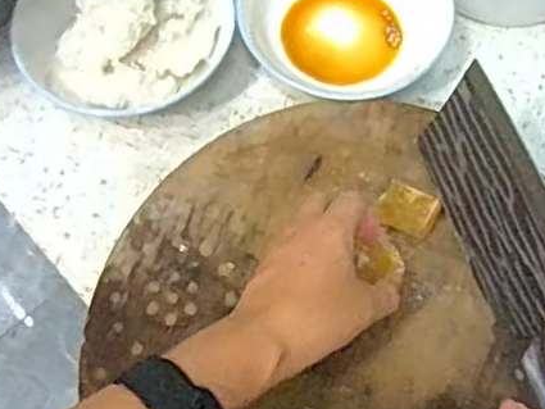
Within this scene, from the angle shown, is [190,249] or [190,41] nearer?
[190,249]

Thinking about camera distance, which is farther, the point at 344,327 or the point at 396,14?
the point at 396,14

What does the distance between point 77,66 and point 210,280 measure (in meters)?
0.22

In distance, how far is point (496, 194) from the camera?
452mm

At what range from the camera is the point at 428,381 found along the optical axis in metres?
0.50

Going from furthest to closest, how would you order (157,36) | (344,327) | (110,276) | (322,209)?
(157,36)
(110,276)
(322,209)
(344,327)

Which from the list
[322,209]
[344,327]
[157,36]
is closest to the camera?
[344,327]

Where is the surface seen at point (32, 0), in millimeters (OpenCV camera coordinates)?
(-201, -171, 636)

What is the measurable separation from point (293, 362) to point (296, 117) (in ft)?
0.75

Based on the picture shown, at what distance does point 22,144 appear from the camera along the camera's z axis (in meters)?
0.63

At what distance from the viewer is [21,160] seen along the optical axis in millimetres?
626

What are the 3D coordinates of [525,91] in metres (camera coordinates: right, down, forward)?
(0.220, -0.098, 0.640)

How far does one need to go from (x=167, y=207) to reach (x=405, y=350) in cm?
19.6

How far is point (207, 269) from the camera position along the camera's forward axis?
0.54m

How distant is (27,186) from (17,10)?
0.15 metres

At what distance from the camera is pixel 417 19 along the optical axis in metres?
0.65

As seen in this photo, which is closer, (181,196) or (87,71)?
(181,196)

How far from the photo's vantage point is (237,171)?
1.856 feet

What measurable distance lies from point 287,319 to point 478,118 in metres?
0.17

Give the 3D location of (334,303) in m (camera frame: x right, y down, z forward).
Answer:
(0.035, 0.055, 0.429)

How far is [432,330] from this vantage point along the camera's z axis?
1.692 ft

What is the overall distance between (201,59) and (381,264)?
0.793 feet

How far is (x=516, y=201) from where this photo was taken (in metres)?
0.44
